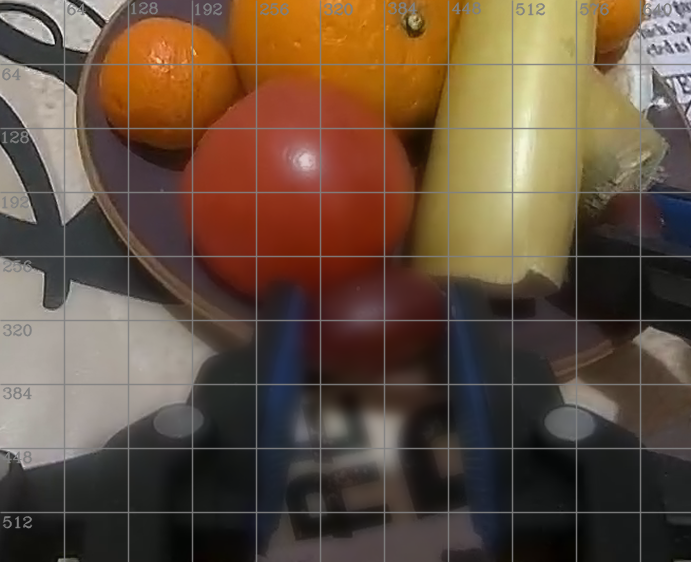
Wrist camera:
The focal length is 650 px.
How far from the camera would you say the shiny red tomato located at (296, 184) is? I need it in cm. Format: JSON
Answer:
{"estimate_cm": 12.3}
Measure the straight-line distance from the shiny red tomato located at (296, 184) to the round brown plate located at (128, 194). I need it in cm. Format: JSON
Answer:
{"estimate_cm": 5.1}
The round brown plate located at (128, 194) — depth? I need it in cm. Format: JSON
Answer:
{"estimate_cm": 14.9}
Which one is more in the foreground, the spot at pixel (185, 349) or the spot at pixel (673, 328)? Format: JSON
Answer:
{"estimate": "spot at pixel (673, 328)"}
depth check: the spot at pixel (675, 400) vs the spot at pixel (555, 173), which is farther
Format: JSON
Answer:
{"estimate": "spot at pixel (675, 400)"}
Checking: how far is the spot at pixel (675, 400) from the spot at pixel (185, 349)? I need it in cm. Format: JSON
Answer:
{"estimate_cm": 13.2}
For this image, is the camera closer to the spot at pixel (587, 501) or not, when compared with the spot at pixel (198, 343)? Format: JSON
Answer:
{"estimate": true}
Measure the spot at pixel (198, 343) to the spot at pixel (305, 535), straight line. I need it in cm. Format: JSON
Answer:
{"estimate_cm": 5.4}
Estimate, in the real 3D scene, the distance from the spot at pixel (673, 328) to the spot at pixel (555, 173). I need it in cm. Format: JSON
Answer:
{"estimate_cm": 4.2}
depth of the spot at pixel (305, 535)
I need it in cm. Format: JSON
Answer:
{"estimate_cm": 14.5}
